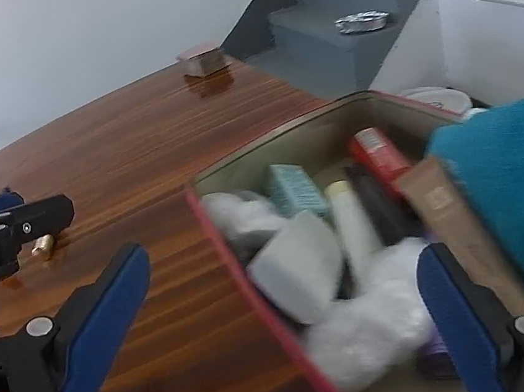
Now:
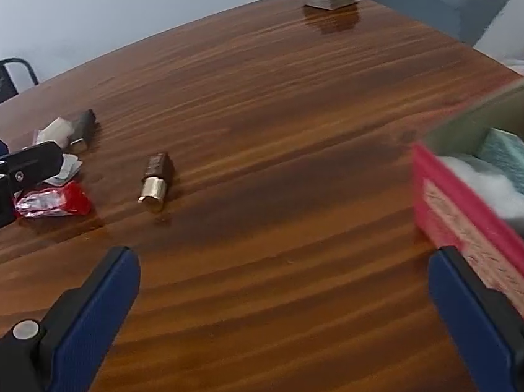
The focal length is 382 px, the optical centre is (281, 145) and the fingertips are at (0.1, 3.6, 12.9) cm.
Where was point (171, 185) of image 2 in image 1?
[58, 239]
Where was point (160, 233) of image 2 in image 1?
[49, 274]
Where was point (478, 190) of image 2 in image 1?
[225, 217]
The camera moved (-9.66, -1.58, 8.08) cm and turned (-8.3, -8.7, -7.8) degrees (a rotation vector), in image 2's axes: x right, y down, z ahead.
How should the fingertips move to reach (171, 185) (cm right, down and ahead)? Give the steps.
Same point in image 1: (58, 239)
Lens distortion: too large to triangulate
Estimated depth ~ 31.3 cm
Right of the camera ~ -9.3 cm
Down from the camera ~ 3.4 cm
Offset = (right, down, depth) - fingertips = (-9.3, 3.4, 31.3) - (0.1, 3.6, 12.9) = (-9.4, -0.2, 18.4) cm
If I closed now, would that point be between the fingertips? no
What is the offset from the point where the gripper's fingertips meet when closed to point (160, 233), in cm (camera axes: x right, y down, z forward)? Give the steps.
Same point in image 1: (49, 274)
Lens distortion: too large to triangulate
Estimated depth ~ 26.7 cm
Right of the camera ~ -8.9 cm
Down from the camera ~ 6.5 cm
Offset = (right, down, depth) - fingertips = (-8.9, 6.5, 26.7) - (0.1, 3.6, 12.9) = (-9.0, 2.9, 13.8) cm
If I closed now, would that point be between the fingertips? no
